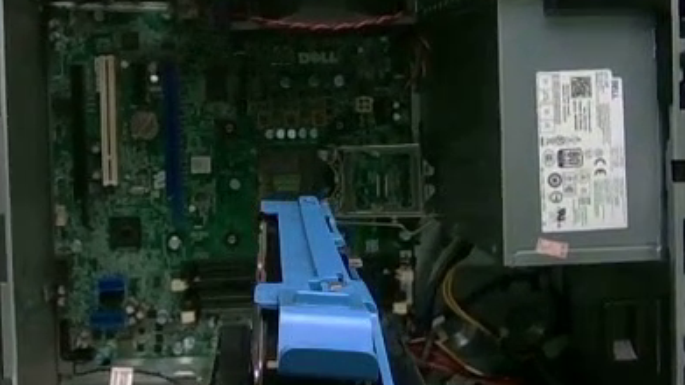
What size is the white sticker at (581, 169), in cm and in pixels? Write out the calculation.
Real size ~ 7.7 cm
Endpoints: (578, 70), (584, 229)
Size in the image = sqrt((584 - 578)**2 + (229 - 70)**2) = 159 px
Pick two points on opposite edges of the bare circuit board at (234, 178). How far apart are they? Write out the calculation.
Real size ~ 24.5 cm
Endpoints: (55, 186), (424, 171)
Size in the image = sqrt((424 - 55)**2 + (186 - 171)**2) = 369 px
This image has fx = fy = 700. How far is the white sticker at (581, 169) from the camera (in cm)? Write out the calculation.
Distance = focal length * real size / size in the image = 700 * 7.7 / 159 = 33.9 cm
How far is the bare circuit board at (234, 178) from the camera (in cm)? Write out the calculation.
Distance = focal length * real size / size in the image = 700 * 24.5 / 369 = 46.5 cm
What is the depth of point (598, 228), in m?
0.333
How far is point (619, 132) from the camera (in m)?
0.333
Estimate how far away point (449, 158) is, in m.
0.414
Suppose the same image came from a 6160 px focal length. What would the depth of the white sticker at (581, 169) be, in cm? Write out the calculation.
Distance = focal length * real size / size in the image = 6160 * 7.7 / 159 = 298.3 cm
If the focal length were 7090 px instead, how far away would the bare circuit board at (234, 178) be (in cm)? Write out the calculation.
Distance = focal length * real size / size in the image = 7090 * 24.5 / 369 = 470.7 cm
